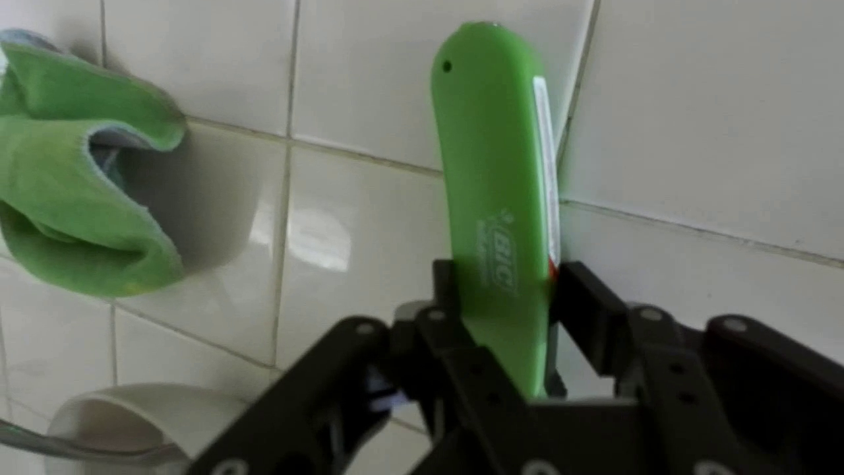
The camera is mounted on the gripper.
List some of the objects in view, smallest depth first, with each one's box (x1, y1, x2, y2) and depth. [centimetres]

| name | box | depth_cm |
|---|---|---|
| metal spoon | [0, 420, 186, 468] | 21.4 |
| green cloth | [0, 30, 185, 297] | 21.4 |
| white cup | [46, 383, 248, 475] | 21.9 |

